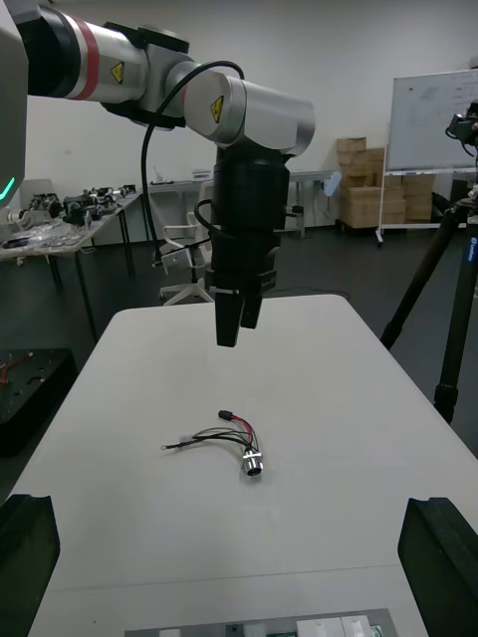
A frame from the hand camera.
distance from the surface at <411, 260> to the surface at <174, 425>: 3.78 m
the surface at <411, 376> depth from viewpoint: 2.17 m
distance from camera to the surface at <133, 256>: 4.62 m
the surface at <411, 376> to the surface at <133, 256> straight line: 3.44 m
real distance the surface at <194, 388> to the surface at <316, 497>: 0.36 m
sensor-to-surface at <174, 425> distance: 0.72 m
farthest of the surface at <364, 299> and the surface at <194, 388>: the surface at <364, 299>
